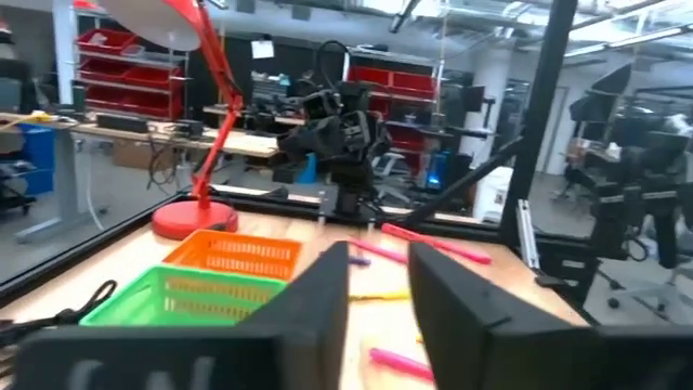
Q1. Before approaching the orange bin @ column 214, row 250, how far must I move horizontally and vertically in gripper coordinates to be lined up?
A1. left by 8.0 in / down by 7.3 in

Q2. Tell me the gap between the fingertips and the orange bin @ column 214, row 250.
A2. 17.5 in

